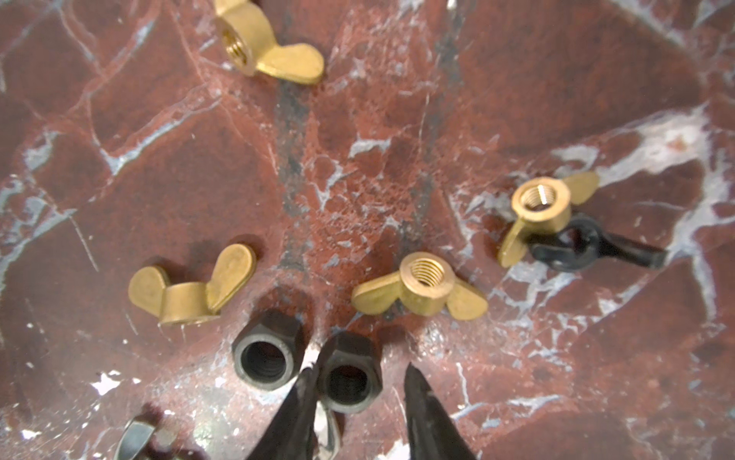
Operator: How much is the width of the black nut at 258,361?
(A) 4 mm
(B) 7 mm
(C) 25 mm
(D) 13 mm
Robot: C
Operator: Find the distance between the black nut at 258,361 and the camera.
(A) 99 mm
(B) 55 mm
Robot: A
